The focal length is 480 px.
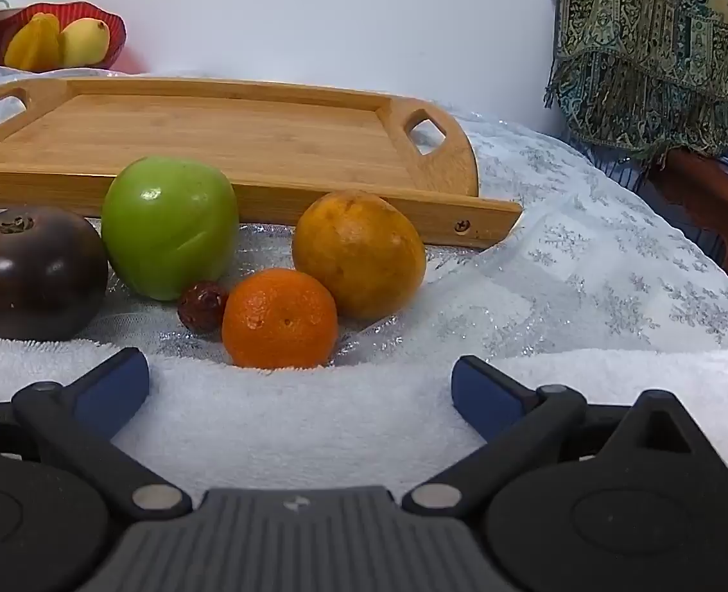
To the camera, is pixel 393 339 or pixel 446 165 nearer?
pixel 393 339

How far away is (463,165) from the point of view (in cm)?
26.1

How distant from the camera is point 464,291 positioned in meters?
0.218

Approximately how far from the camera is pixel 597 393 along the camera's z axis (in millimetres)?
149

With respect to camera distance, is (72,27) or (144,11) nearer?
(72,27)

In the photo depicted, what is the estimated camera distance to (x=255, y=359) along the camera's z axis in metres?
0.152

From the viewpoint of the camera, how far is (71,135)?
0.284 metres

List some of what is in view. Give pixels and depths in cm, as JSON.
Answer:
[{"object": "yellow-orange fruit", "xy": [359, 256], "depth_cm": 16.6}, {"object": "dark purple persimmon-like fruit", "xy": [29, 273], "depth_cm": 12.9}, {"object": "green apple", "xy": [170, 226], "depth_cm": 16.1}, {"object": "empty bamboo tray", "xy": [201, 136], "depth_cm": 31.0}, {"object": "glittery cloth", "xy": [592, 253], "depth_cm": 27.4}]

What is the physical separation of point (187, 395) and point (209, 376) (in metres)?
0.011

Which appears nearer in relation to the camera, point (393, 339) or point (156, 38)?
point (393, 339)

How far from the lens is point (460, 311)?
8.14 inches

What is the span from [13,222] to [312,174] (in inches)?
6.89

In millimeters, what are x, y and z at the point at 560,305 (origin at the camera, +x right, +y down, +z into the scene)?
(97, 7, 223)

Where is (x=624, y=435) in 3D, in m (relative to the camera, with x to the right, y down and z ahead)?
(0.047, 0.026, 0.074)

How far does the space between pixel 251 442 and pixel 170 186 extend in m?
0.098

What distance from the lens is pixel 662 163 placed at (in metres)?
0.604

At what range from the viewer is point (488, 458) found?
0.072m

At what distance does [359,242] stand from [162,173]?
80 mm
